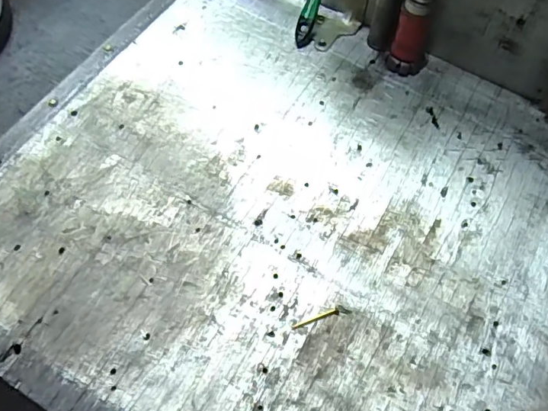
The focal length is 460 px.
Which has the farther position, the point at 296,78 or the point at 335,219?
the point at 296,78

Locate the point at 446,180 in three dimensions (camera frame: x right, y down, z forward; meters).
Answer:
(0.199, -0.028, 0.527)

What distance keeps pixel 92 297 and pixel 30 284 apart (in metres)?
0.063

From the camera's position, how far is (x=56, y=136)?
55.0 cm

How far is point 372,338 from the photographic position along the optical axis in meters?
0.443

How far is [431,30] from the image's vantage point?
0.591 m

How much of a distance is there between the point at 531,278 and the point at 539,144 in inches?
6.94

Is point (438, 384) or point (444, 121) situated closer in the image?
point (438, 384)

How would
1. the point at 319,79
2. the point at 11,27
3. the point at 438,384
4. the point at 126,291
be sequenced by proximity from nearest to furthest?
1. the point at 438,384
2. the point at 126,291
3. the point at 319,79
4. the point at 11,27

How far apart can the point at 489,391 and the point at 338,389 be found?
0.145 meters

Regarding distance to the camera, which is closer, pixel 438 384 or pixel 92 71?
pixel 438 384

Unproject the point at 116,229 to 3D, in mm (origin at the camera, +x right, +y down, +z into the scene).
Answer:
(-163, 27, 495)

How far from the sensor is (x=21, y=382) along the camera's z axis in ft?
1.390

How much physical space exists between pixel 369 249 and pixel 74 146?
350 mm

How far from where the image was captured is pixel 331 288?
46.6 centimetres

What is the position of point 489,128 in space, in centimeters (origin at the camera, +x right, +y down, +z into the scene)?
(26.5, -9.3, 56.0)

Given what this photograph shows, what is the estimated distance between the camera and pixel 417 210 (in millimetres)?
508

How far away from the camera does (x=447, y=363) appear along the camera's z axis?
0.431 m

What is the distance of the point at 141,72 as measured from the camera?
23.54 inches

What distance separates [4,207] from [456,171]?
499 millimetres

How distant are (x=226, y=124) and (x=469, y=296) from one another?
334mm

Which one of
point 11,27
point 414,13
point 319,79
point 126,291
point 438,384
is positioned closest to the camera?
point 438,384

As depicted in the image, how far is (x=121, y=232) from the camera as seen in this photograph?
0.493m
